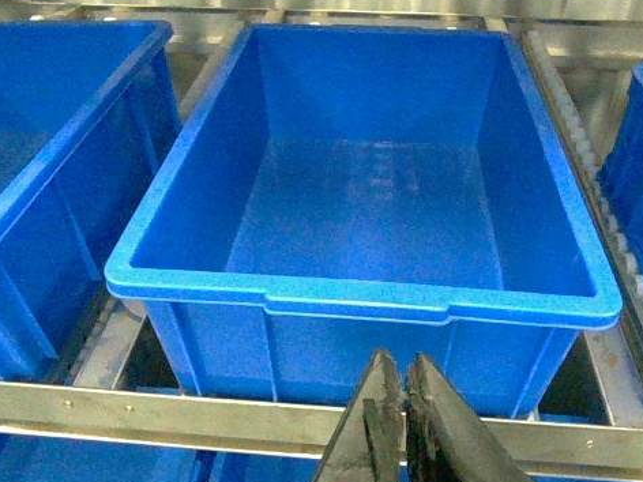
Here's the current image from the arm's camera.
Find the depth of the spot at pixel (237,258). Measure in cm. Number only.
61.9
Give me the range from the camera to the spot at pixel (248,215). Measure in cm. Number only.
68.1
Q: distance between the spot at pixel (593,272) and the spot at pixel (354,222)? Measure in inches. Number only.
13.3
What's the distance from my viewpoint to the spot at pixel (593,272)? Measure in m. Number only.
0.369
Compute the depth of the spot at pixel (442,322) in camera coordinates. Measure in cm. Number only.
34.0
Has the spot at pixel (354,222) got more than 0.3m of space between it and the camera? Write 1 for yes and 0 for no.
1
